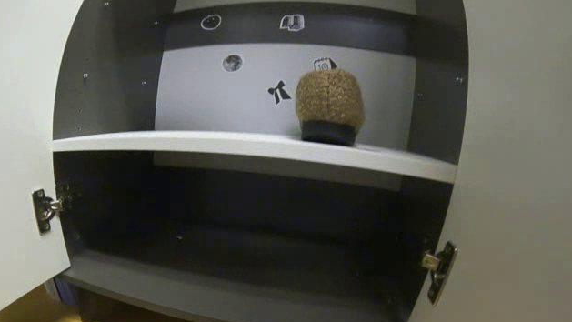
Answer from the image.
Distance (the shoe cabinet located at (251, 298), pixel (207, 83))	44.8 cm
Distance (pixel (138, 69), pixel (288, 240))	46.2 cm
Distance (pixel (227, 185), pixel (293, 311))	31.0 cm
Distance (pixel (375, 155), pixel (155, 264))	32.6 cm
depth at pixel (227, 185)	52.6 cm
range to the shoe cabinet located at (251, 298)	29.1 cm
